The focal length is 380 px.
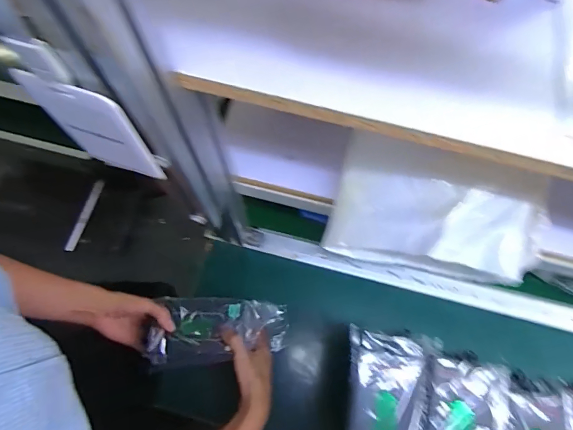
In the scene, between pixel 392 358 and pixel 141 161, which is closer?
pixel 141 161

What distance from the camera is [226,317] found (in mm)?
567

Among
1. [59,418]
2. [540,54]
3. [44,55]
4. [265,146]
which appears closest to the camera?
[44,55]

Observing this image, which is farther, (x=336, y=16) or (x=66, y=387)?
(x=66, y=387)

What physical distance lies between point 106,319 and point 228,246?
29.4cm

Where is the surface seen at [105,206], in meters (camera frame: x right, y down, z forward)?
(-0.528, -0.024, 1.137)

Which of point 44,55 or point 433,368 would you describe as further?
point 433,368

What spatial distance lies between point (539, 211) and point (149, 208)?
1.315 meters

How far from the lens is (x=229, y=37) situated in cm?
27.5

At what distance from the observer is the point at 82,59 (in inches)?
8.28

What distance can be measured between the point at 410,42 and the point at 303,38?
0.080 m

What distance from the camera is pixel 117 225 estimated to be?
116.8 cm

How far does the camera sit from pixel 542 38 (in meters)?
0.277

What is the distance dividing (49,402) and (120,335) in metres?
0.230

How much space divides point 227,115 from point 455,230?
0.324 m

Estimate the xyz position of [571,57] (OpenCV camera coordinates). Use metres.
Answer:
(0.210, -0.116, 0.271)

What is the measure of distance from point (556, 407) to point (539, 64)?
42.2cm

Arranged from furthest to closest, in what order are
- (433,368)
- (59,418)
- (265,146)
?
1. (265,146)
2. (433,368)
3. (59,418)

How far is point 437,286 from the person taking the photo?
698mm

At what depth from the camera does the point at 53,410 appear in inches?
13.71

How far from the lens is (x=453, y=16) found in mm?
283

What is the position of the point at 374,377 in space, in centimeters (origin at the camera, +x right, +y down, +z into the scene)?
(10.7, 19.6, 45.7)

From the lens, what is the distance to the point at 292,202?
0.555 meters
